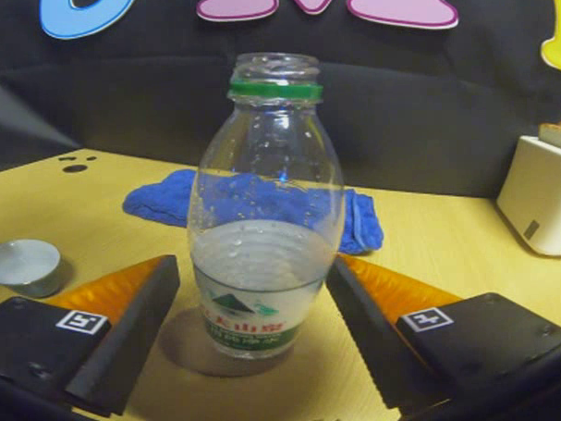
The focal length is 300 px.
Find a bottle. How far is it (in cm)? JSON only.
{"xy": [268, 187], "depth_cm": 11.1}
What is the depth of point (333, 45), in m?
0.409
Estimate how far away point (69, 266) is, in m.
0.283
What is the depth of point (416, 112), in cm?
41.9
